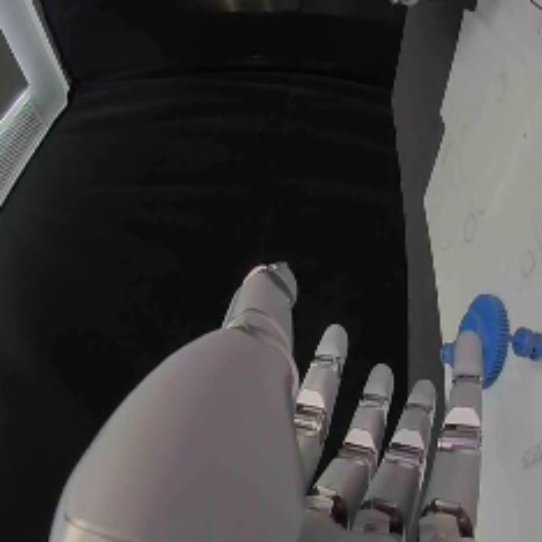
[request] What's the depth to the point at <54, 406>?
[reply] 25.7 in.
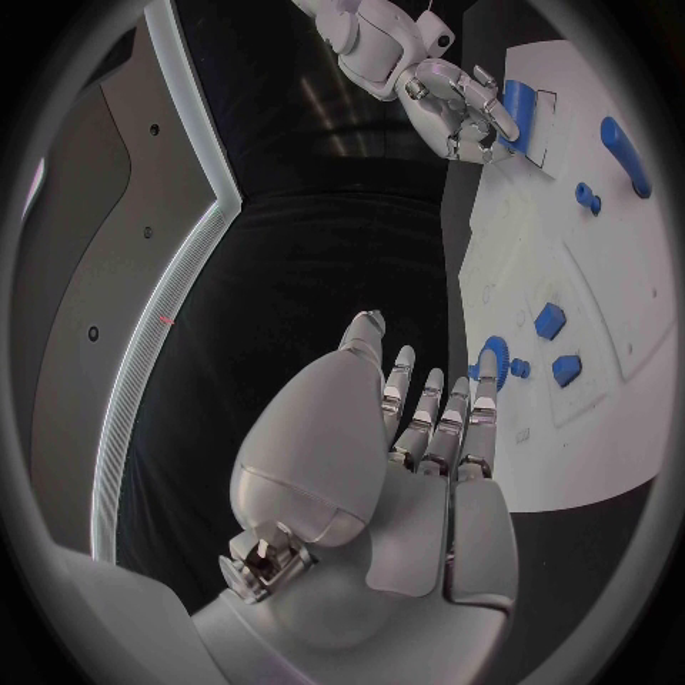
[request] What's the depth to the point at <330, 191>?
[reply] 49.6 in.
